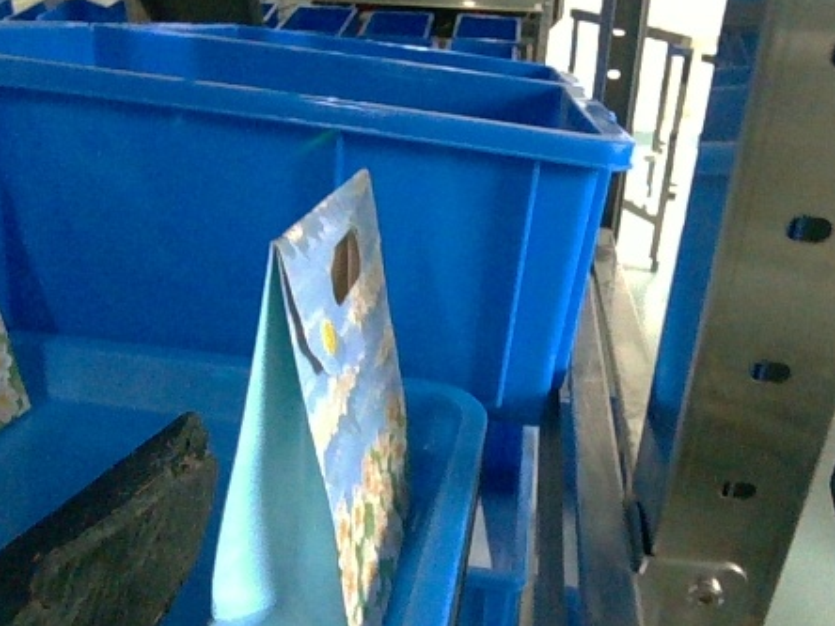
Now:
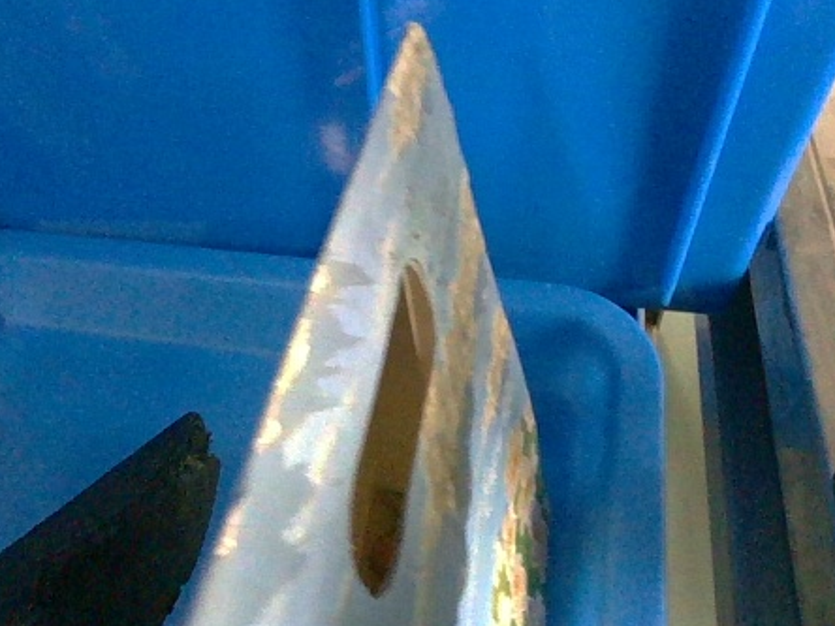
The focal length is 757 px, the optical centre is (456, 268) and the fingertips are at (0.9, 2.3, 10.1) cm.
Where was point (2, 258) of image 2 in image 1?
[63, 350]
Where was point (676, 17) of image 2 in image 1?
[493, 220]
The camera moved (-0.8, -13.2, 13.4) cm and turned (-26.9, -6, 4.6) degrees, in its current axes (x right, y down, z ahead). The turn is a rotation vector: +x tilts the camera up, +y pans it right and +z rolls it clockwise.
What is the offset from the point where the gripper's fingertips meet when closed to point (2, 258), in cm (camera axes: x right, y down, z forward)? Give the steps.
Match in image 1: (63, 350)
Lens distortion: small
Corrected for the turn = (63, 350) rotated by (26.9, 6, -4.6) degrees = (136, 16)
Disparity in y = 16 - 258 = -242 px
Pixels from centre = 16 - 268 = -252 px
Depth = (focal length * move down - pixels from centre * move ahead) / disparity = (757 * (-13.2) - (-252) * 13.4) / (-242) = (-9992.4 - (-3376.8)) / (-242) = -6615.6 / (-242) = 27.3 cm
Right of the camera = (x - centre x) * depth / focal length = (2 - 456) * 27.3 / 757 = -16.4 cm
Down from the camera = (y - centre y) * depth / focal length = (258 - 268) * 27.3 / 757 = -0.4 cm
From the fingertips = (right, down, depth) - fingertips = (-16.4, -0.4, 27.3) - (0.9, 2.3, 10.1) = (-17.3, -2.7, 17.2) cm
Between the fingers? no
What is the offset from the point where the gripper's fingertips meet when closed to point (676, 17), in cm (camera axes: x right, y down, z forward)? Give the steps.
Match in image 1: (493, 220)
Lens distortion: small
Corrected for the turn = (493, 220) rotated by (26.9, 6, -4.6) degrees = (566, -189)
Disparity in y = -189 - 17 = -206 px
Pixels from centre = -189 - 268 = -457 px
Depth = (focal length * move down - pixels from centre * move ahead) / disparity = (757 * (-13.2) - (-457) * 13.4) / (-206) = (-9992.4 - (-6123.8)) / (-206) = -3868.6 / (-206) = 18.8 cm
Right of the camera = (x - centre x) * depth / focal length = (676 - 456) * 18.8 / 757 = 5.5 cm
Down from the camera = (y - centre y) * depth / focal length = (17 - 268) * 18.8 / 757 = -6.2 cm
From the fingertips = (right, down, depth) - fingertips = (5.5, -6.2, 18.8) - (0.9, 2.3, 10.1) = (4.6, -8.5, 8.7) cm
Between the fingers? no
